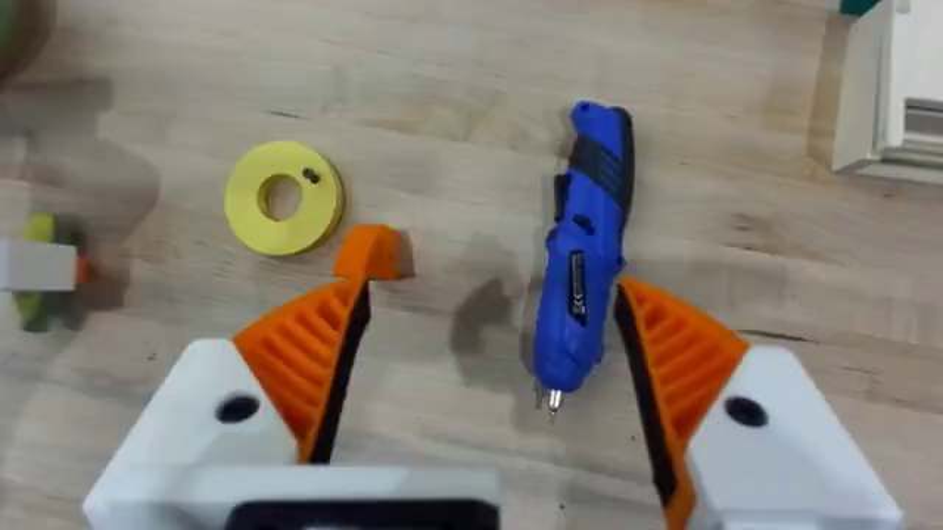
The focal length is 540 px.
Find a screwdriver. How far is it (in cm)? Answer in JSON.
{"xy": [588, 243], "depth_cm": 36.4}
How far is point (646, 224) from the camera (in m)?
0.402
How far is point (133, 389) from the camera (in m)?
0.427
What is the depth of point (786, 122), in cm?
39.9
